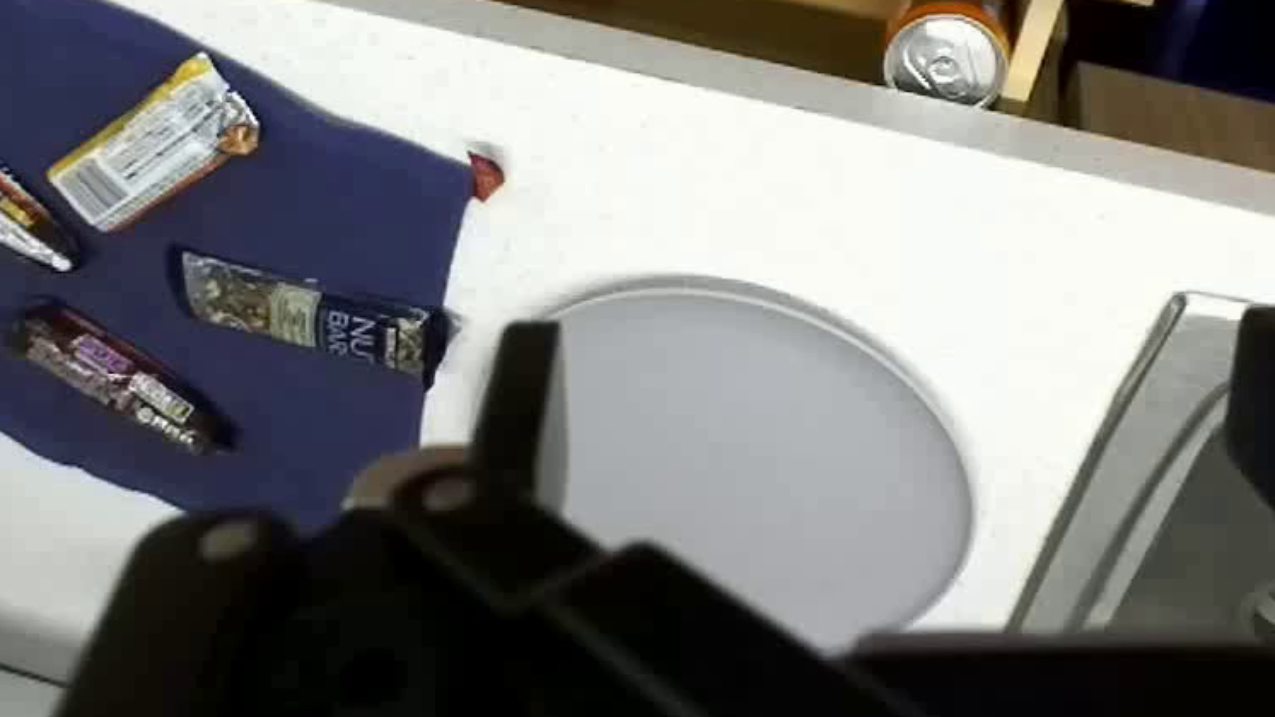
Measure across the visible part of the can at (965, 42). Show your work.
Physical span ≈ 5.4 cm
Edges: (889, 25), (1009, 53)
Apparent span = √((1009 - 889)² + (53 - 25)²) = 123 px
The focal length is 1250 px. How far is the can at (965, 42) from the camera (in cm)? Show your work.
Depth = focal length · physical span / apparent span = 1250 · 5.4 / 123 = 54.9 cm
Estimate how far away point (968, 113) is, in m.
0.547
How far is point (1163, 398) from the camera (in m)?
0.567
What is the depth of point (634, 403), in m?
0.635
